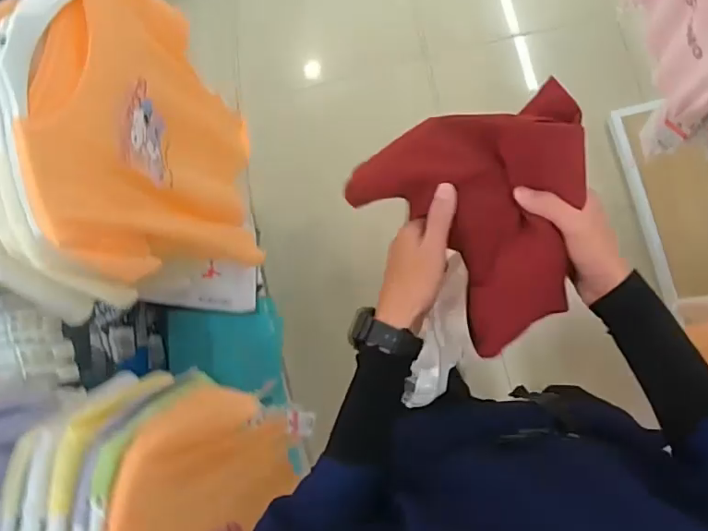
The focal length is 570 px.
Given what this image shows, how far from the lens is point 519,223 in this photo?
0.45m

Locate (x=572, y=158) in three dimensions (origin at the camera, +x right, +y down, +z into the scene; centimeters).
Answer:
(17.5, -8.6, 42.6)

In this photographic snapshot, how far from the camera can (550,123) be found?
422 mm

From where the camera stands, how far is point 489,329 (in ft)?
1.49

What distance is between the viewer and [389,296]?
1.595 ft

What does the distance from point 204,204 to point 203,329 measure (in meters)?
0.52

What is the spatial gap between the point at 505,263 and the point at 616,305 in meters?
0.10

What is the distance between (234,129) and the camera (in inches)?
43.48

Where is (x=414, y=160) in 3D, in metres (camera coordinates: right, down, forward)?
(0.051, -0.090, 0.478)

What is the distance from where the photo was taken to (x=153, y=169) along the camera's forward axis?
0.83 m

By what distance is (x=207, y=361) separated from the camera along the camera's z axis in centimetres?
139.3

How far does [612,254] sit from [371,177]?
234mm

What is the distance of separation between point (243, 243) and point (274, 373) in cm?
44.5

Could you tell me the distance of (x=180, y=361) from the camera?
55.38 inches

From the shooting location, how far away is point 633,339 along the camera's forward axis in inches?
17.02

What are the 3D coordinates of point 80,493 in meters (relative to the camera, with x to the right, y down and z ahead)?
(-0.326, 0.261, 0.554)
